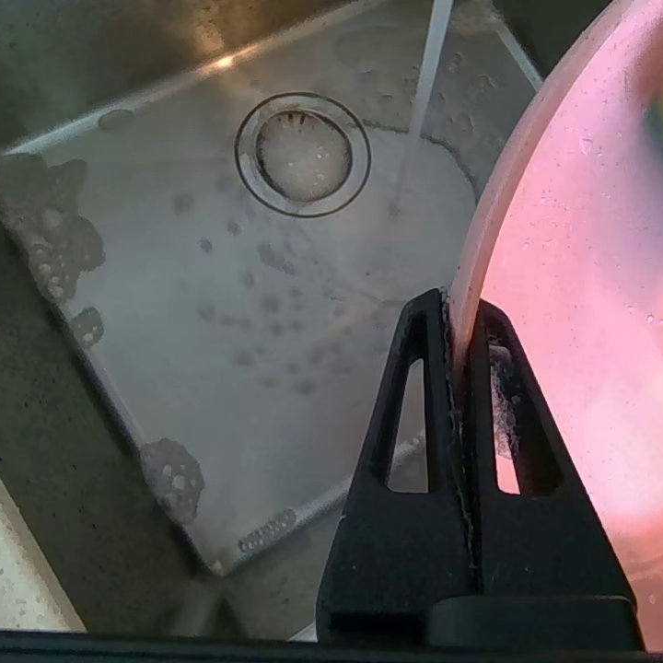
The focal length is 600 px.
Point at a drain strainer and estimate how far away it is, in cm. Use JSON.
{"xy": [302, 145], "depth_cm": 52.9}
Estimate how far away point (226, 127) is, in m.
0.517
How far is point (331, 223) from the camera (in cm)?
52.2
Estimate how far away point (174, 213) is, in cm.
49.5
